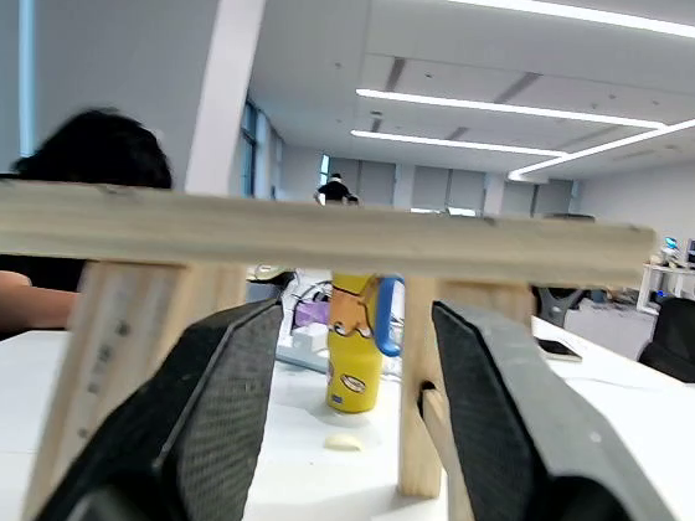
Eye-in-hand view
the point at (x=331, y=266) camera distance = 13.2 centimetres.
estimated depth of the point at (x=694, y=501) = 32.9 centimetres.
the point at (x=227, y=349) z distance from camera = 6.7 centimetres.
